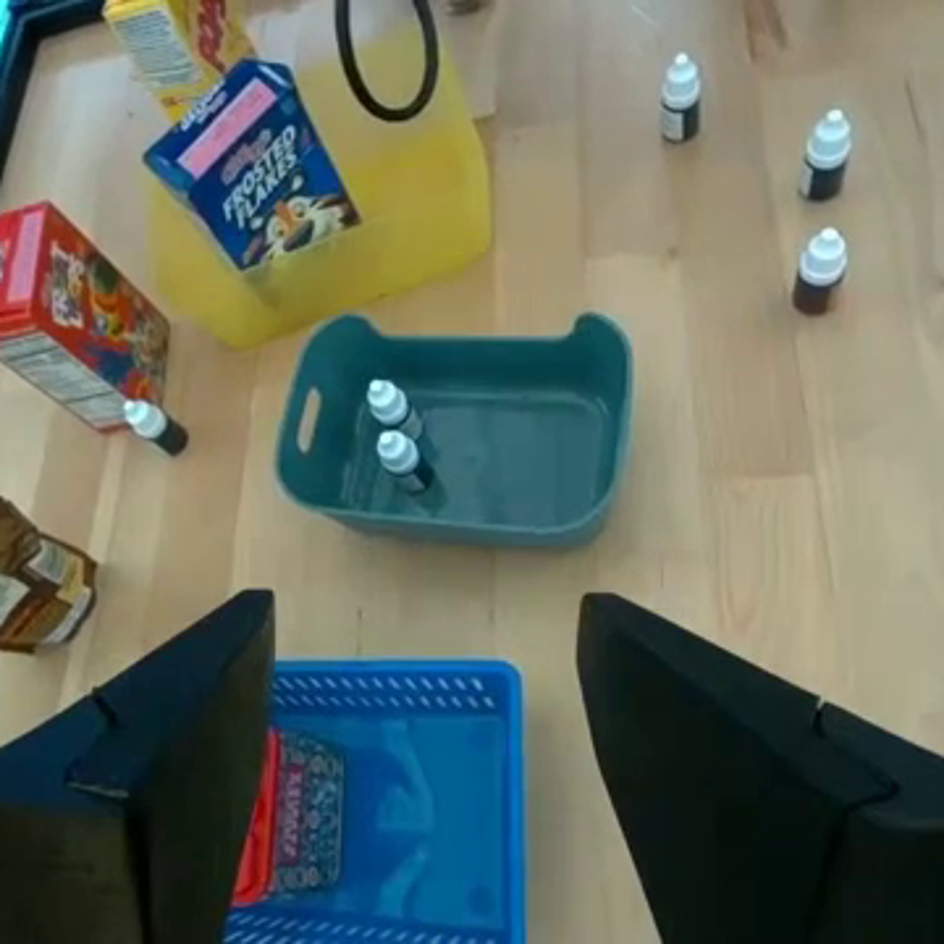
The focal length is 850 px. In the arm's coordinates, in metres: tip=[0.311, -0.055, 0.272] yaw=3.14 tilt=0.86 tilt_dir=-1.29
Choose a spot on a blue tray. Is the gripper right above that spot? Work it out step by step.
Blue tray: at (423, 719)
Spot straight below the gripper: (585, 818)
Offset right in the image ≈ -0.065 m
Offset up in the image ≈ 0.043 m
Image right, in the arm's axes = (cos(yaw), sin(yaw)) = (cos(3.14), sin(3.14)) = (-1.000, 0.002)
Image up, in the arm's axes = (-sin(yaw), cos(yaw)) = (-0.002, -1.000)
Move = offset right × image right + offset up × image up = -0.065 × (-1.000, 0.002) + 0.043 × (-0.002, -1.000) = (0.065, -0.043) m
Goal = tip + move = (0.311, -0.055) + (0.065, -0.043) = (0.376, -0.098) m
Length of the move = √(0.065² + (-0.043)²) = 0.078 m
Lined up (within 0.02 m)? 0.078 ≥ 0.02, so no
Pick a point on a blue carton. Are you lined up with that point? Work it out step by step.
Blue carton: at (242, 161)
Spot straight below the gripper: (585, 818)
Offset right in the image ≈ -0.115 m
Offset up in the image ≈ 0.287 m
Image right, in the arm's axes = (cos(yaw), sin(yaw)) = (cos(3.14), sin(3.14)) = (-1.000, 0.002)
Image up, in the arm's axes = (-sin(yaw), cos(yaw)) = (-0.002, -1.000)
Move = offset right × image right + offset up × image up = -0.115 × (-1.000, 0.002) + 0.287 × (-0.002, -1.000) = (0.114, -0.287) m
Goal = tip + move = (0.311, -0.055) + (0.114, -0.287) = (0.425, -0.342) m
Length of the move = √(0.114² + (-0.287)²) = 0.309 m
Lined up (within 0.02 m)? 0.309 ≥ 0.02, so no
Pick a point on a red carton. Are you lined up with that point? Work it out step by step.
Red carton: at (56, 313)
Spot straight below the gripper: (585, 818)
Offset right in the image ≈ -0.220 m
Offset up in the image ≈ 0.234 m
Image right, in the arm's axes = (cos(yaw), sin(yaw)) = (cos(3.14), sin(3.14)) = (-1.000, 0.002)
Image up, in the arm's axes = (-sin(yaw), cos(yaw)) = (-0.002, -1.000)
Move = offset right × image right + offset up × image up = -0.220 × (-1.000, 0.002) + 0.234 × (-0.002, -1.000) = (0.220, -0.234) m
Goal = tip + move = (0.311, -0.055) + (0.220, -0.234) = (0.531, -0.289) m
Length of the move = √(0.220² + (-0.234)²) = 0.321 m
Lined up (within 0.02 m)? 0.321 ≥ 0.02, so no
